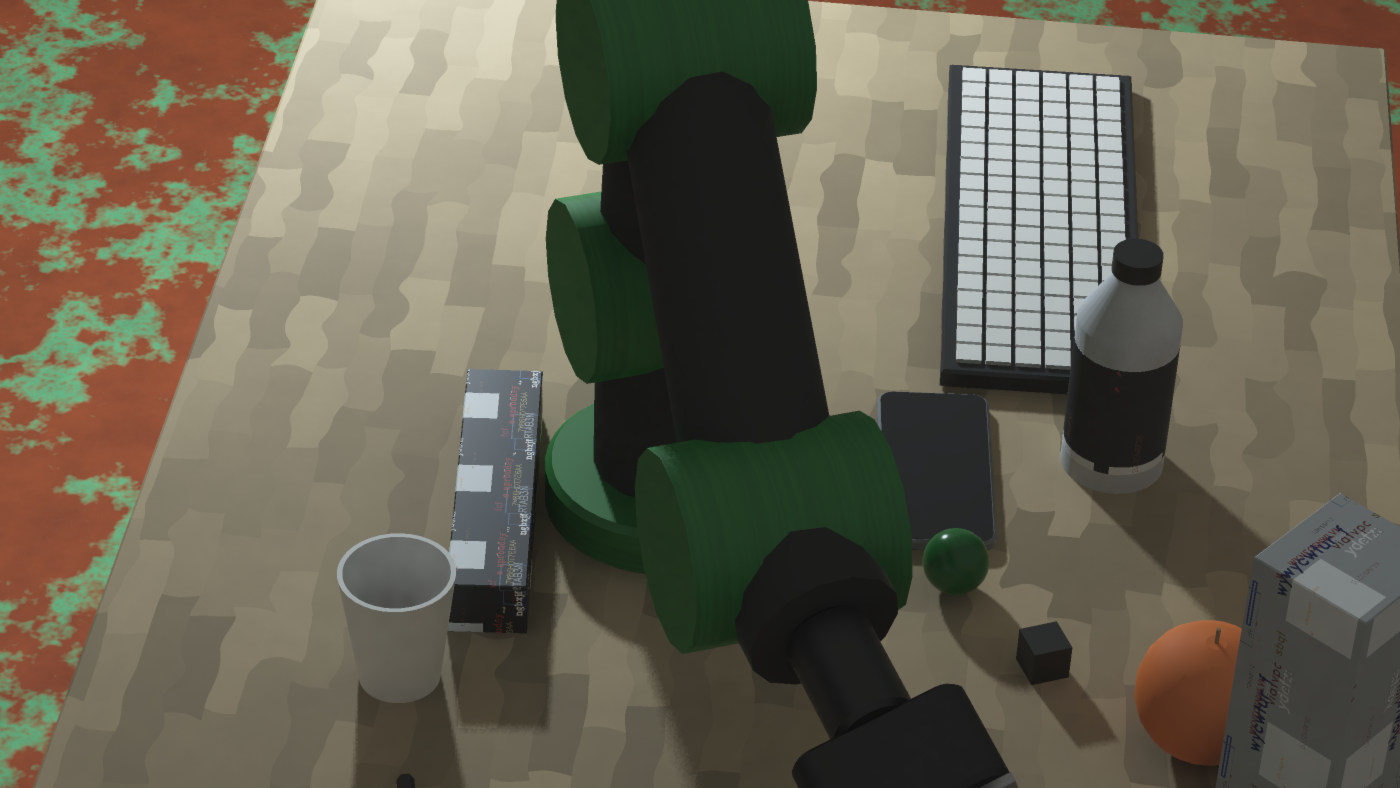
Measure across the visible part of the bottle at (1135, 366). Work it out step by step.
Real size ≈ 6.3 cm
Opposite edges: (1072, 359), (1176, 372)
Size in the image = √((1176 - 1072)² + (372 - 359)²) = 105 px
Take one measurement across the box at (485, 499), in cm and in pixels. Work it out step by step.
Real size ≈ 4.8 cm
Opposite edges: (455, 498), (535, 503)
Size in the image = √((535 - 455)² + (503 - 498)²) = 80 px
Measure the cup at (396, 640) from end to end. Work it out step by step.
Real size ≈ 9.6 cm
Opposite edges: (396, 534), (396, 702)
Size in the image = 702 - 534 = 168 px
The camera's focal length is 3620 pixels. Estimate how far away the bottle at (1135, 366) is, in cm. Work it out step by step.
Depth = focal length × real size / size in the image = 3620 × 6.3 / 105 = 217.2 cm
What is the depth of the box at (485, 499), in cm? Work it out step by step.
Depth = focal length × real size / size in the image = 3620 × 4.8 / 80 = 217.2 cm
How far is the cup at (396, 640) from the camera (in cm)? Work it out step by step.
Depth = focal length × real size / size in the image = 3620 × 9.6 / 168 = 206.9 cm
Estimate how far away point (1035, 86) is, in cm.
256.4
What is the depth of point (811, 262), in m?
2.418
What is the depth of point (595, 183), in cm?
248.2
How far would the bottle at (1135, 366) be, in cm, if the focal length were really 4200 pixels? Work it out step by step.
Depth = focal length × real size / size in the image = 4200 × 6.3 / 105 = 252.0 cm
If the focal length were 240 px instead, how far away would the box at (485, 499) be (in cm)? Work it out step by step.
Depth = focal length × real size / size in the image = 240 × 4.8 / 80 = 14.4 cm
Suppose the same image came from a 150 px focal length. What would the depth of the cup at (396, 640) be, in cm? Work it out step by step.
Depth = focal length × real size / size in the image = 150 × 9.6 / 168 = 8.6 cm
